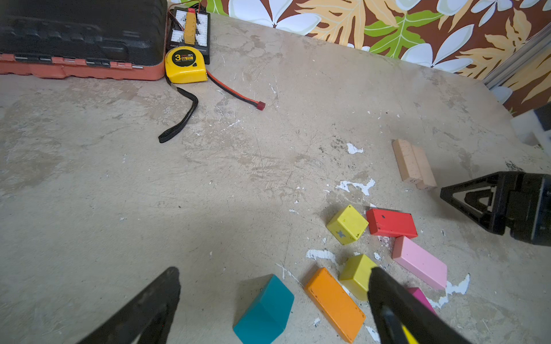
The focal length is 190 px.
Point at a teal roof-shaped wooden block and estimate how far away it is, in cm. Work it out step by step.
Location: (265, 310)
Endpoints: (252, 304), (285, 328)
Span in pixels = √((285 - 252)² + (328 - 304)²) = 41 px
Actual span ≈ 3.3 cm
Distance = focal length × actual span / span in pixels = 190 × 3.3 / 41 = 15.3 cm
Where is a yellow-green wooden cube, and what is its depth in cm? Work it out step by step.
Location: (356, 275)
Endpoints: (351, 293), (363, 254)
Span in pixels = √((363 - 351)² + (293 - 254)²) = 41 px
Actual span ≈ 4.1 cm
Distance = focal length × actual span / span in pixels = 190 × 4.1 / 41 = 19.0 cm
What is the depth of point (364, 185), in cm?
29.2
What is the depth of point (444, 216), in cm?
29.9
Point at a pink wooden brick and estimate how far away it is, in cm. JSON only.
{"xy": [420, 261], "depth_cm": 23.6}
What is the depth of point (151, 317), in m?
0.074
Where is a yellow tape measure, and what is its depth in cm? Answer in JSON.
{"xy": [185, 64], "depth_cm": 29.3}
